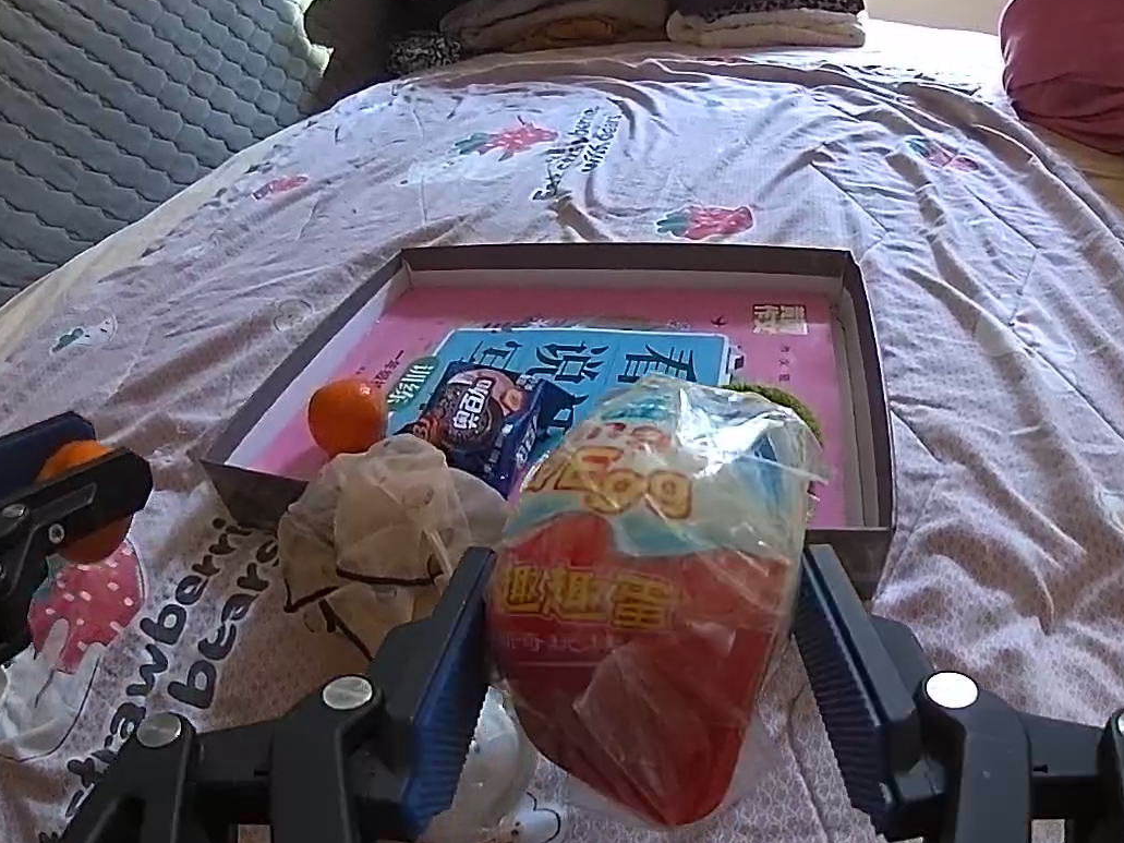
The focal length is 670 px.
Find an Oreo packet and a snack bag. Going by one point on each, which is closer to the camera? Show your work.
Oreo packet: at (485, 416), depth ≈ 28.5 cm
Snack bag: at (643, 588), depth ≈ 8.7 cm
Depths: 8.7 < 28.5
Answer: snack bag
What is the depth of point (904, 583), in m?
0.23
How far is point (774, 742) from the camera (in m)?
0.18
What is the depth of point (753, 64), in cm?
84.0
